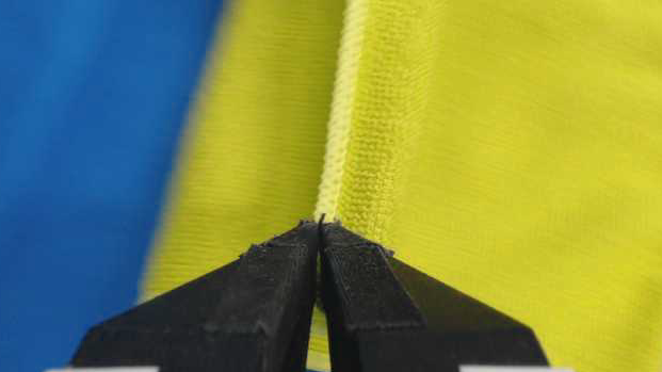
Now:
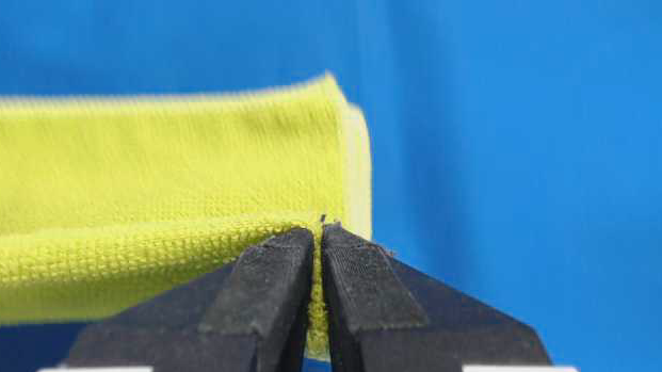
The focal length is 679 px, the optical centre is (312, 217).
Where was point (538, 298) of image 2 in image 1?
out of view
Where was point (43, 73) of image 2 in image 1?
out of view
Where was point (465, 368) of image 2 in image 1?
on the gripper
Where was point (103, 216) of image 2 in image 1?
out of view
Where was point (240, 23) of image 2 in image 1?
out of view
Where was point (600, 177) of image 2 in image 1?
out of view
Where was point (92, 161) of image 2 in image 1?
out of view
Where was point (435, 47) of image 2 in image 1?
out of view
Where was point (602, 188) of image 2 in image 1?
out of view
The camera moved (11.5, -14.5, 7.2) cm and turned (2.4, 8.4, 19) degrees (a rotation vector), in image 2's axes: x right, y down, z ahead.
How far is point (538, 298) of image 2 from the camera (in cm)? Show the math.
Same point in image 1: out of view, so can't triangulate
Depth by eye ~ 18.7 cm
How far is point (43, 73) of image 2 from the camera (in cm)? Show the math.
Same point in image 1: out of view, so can't triangulate
Depth by eye ~ 20.5 cm
